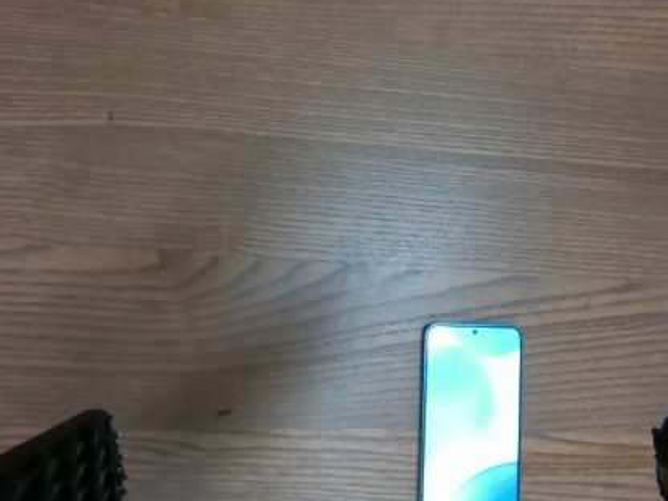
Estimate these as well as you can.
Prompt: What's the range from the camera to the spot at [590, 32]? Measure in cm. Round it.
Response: 41 centimeters

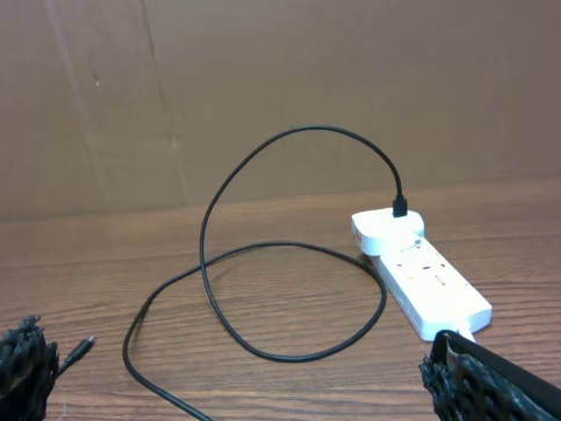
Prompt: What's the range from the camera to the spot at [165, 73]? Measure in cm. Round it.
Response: 56 centimeters

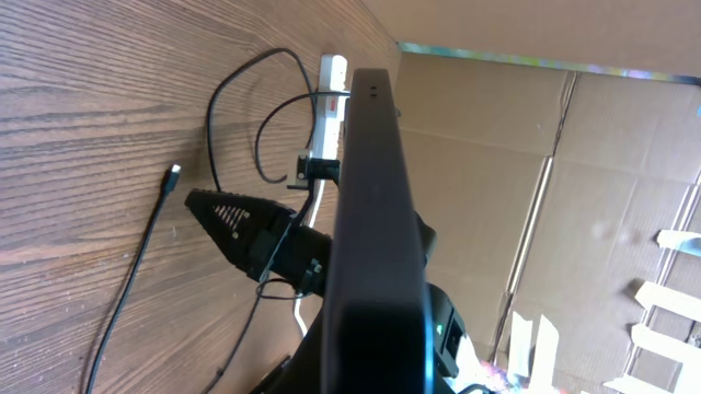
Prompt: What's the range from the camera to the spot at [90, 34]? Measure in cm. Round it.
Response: 27 centimeters

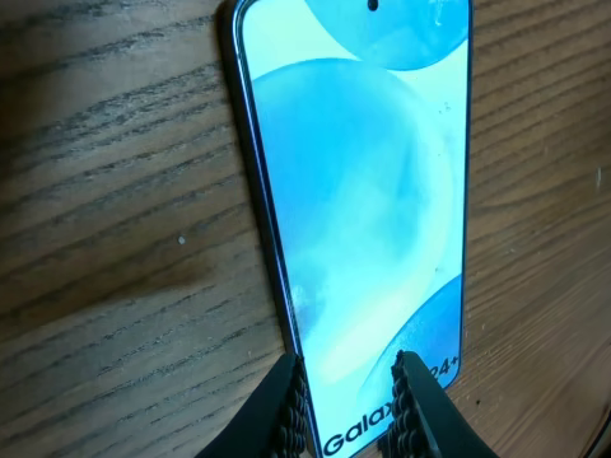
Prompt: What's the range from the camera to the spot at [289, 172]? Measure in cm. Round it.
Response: 10 centimeters

